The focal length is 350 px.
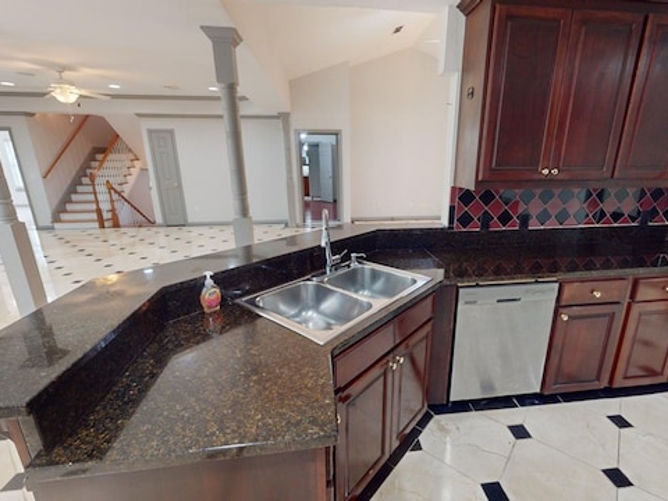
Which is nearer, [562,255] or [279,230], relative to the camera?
[562,255]

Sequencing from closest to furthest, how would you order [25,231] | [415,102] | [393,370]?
1. [393,370]
2. [25,231]
3. [415,102]

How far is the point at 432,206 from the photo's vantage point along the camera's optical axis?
7.24 m

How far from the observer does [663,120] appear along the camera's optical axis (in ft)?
6.14

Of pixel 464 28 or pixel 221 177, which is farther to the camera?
pixel 221 177

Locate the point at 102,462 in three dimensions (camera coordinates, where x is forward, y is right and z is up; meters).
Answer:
(0.82, -0.51, -0.47)

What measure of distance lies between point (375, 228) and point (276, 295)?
948 mm

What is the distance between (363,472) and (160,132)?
24.7 feet

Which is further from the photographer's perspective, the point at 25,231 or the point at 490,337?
the point at 25,231

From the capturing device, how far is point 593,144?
1899 mm

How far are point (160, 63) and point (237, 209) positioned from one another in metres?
2.11

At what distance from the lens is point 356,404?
139 centimetres

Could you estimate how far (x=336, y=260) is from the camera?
6.45 feet

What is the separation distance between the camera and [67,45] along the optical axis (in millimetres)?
3415

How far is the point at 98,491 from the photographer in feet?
2.97

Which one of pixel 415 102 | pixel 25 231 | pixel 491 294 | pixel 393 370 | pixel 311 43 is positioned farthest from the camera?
pixel 415 102

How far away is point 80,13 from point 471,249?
317cm

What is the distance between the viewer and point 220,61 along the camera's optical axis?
2.78 meters

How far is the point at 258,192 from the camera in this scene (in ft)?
24.6

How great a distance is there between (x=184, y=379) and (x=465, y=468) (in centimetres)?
148

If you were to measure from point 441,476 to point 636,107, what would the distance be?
230 centimetres

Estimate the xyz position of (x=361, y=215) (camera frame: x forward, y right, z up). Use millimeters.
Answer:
(7287, 608, 752)

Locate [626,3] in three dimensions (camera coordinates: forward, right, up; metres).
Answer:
(1.69, 1.55, 1.30)
